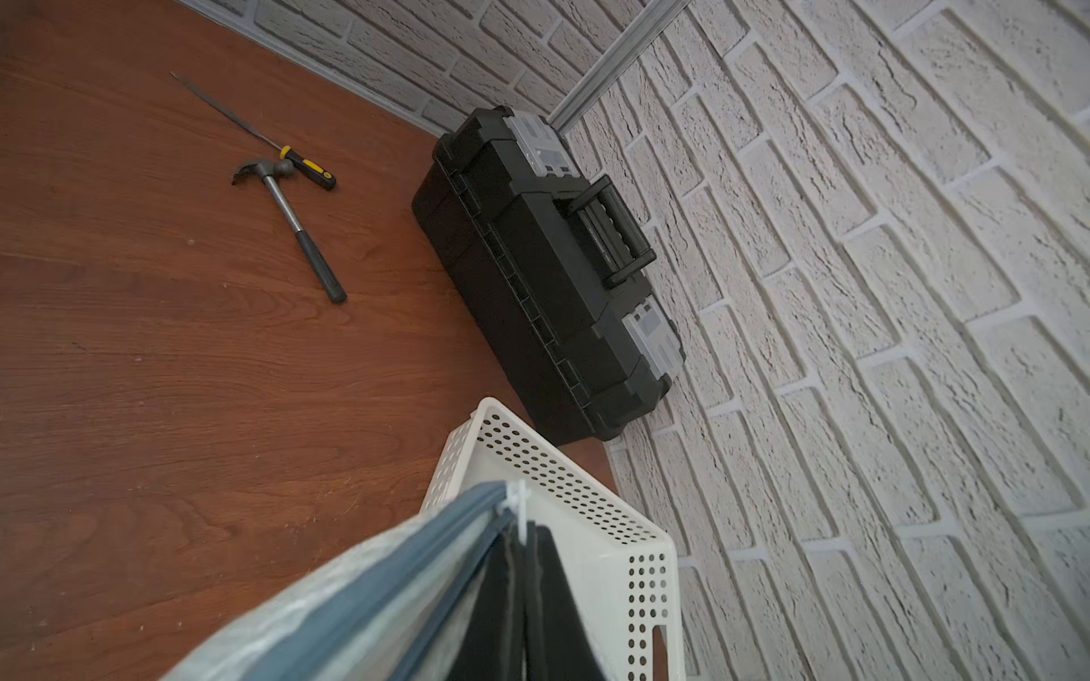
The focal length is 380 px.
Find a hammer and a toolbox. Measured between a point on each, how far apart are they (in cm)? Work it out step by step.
Hammer: pixel (299, 231), depth ≈ 40.4 cm
Toolbox: pixel (532, 265), depth ≈ 46.9 cm
Gap across the image ≈ 24.7 cm
Depth gap = 46.9 - 40.4 = 6.5 cm
Total distance = √(gap across the image² + depth gap²) = √(24.7² + 6.5²) = 25.5 cm
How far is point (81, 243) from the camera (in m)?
0.29
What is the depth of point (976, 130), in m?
0.41
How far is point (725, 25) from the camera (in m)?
0.62
